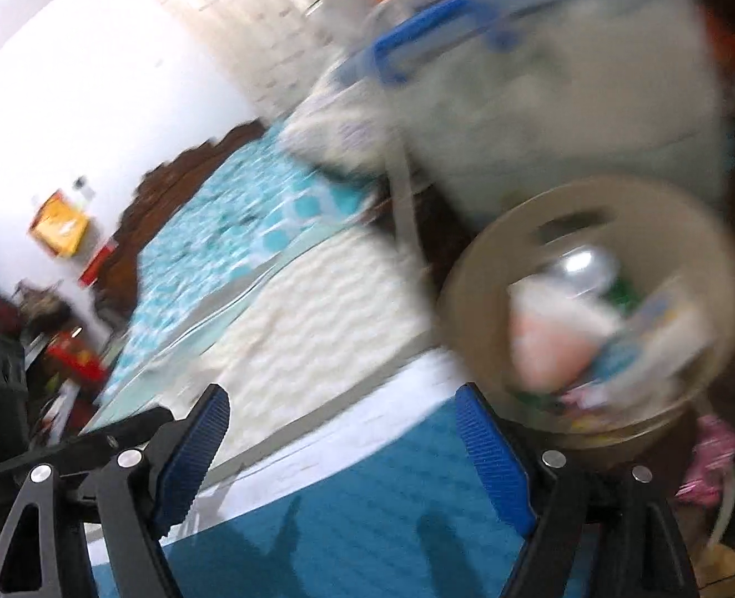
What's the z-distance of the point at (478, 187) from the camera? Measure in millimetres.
405mm.
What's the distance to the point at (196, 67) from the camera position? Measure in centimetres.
180.7cm.
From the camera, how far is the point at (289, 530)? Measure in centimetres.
16.7cm.
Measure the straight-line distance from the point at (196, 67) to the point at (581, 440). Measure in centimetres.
273.5cm.
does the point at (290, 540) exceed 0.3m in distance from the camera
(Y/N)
N.
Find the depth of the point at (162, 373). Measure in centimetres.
54.1cm.
